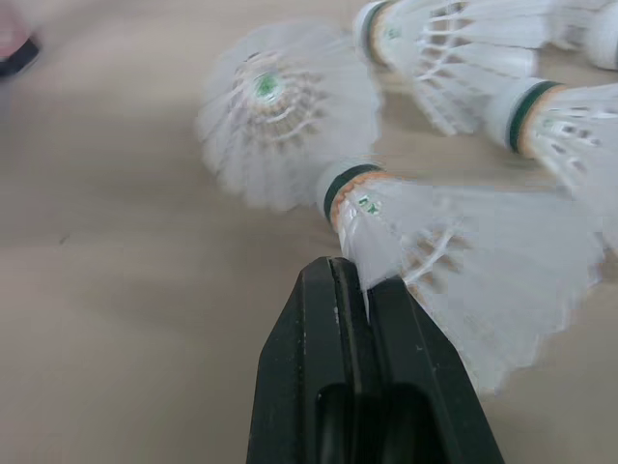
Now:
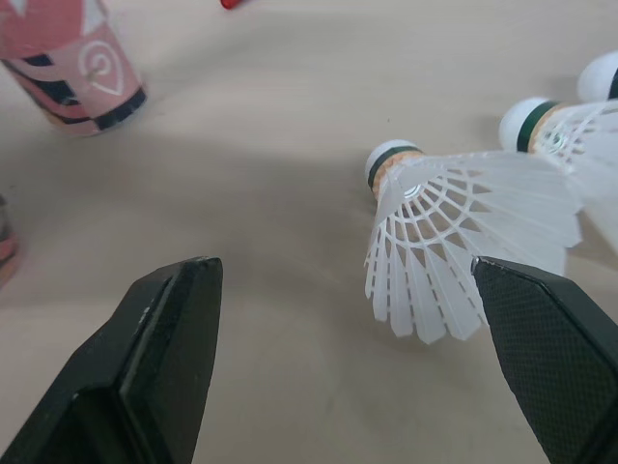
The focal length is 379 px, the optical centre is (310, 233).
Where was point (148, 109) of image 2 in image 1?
[42, 63]
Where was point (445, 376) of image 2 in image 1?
[287, 237]
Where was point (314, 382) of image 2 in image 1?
[185, 260]
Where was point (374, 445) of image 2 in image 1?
[228, 294]
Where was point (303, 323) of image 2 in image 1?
[179, 219]
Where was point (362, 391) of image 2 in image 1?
[223, 260]
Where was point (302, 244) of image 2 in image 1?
[182, 159]
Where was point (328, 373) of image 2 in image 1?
[197, 252]
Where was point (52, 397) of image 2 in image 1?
on the gripper
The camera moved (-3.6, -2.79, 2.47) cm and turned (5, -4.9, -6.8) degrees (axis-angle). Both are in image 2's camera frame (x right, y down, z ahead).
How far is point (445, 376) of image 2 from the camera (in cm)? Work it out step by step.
Same point in image 1: (287, 237)
Lens distortion: small
Without the rotation = (287, 237) rotated by (-5, 4.9, 6.8) degrees = (317, 269)
Shift in x = 317 − 445 = -128 px
Pixels from centre = 317 − 310 = 7 px
Depth = (focal length × move right − pixels from centre × move ahead) ÷ shift = (379 × (-3.6) − 7 × 2.47) ÷ (-128) = (-1364.4 − 17.29) ÷ (-128) = -1381.69 ÷ (-128) = 10.8 cm
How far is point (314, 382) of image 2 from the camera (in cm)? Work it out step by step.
Same point in image 1: (185, 260)
Lens distortion: small
Without the rotation = (185, 260) rotated by (-5, 4.9, 6.8) degrees = (215, 279)
Shift in y = 279 − 382 = -103 px
Pixels from centre = 279 − 233 = 46 px
Depth = (focal length × move down − pixels from centre × move ahead) ÷ shift = (379 × (-2.79) − 46 × 2.47) ÷ (-103) = (-1057.41 − 113.62) ÷ (-103) = -1171.03 ÷ (-103) = 11.4 cm
